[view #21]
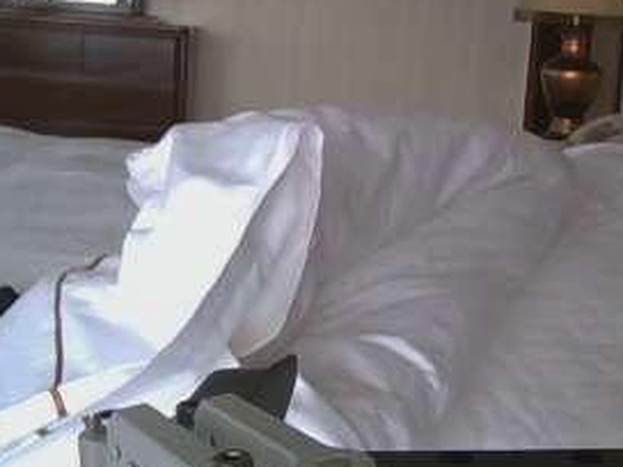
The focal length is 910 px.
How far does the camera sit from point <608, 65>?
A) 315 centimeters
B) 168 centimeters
A) 315 centimeters
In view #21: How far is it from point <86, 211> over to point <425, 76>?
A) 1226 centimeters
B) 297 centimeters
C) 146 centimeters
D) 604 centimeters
B) 297 centimeters
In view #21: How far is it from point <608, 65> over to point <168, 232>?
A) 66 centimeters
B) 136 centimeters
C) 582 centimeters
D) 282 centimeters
D) 282 centimeters
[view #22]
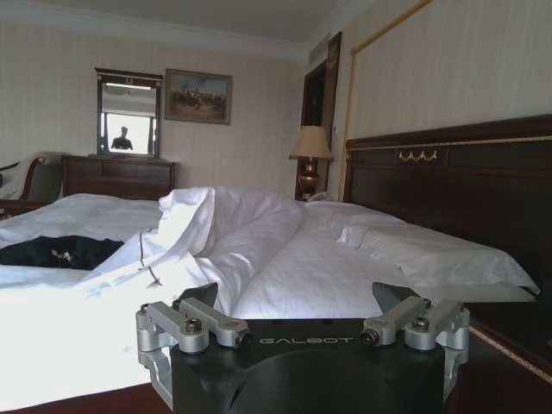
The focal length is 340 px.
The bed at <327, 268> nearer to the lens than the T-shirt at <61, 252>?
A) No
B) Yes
A) No
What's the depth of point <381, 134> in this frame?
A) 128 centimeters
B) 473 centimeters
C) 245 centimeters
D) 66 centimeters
C) 245 centimeters
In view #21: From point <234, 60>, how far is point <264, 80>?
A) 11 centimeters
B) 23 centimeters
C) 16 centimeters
C) 16 centimeters
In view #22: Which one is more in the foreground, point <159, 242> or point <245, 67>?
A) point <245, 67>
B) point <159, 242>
B) point <159, 242>
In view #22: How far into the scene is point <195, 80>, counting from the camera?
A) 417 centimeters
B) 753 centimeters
A) 417 centimeters
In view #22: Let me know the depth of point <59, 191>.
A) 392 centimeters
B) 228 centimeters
A) 392 centimeters
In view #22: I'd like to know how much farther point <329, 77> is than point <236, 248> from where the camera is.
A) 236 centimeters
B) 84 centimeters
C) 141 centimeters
A) 236 centimeters
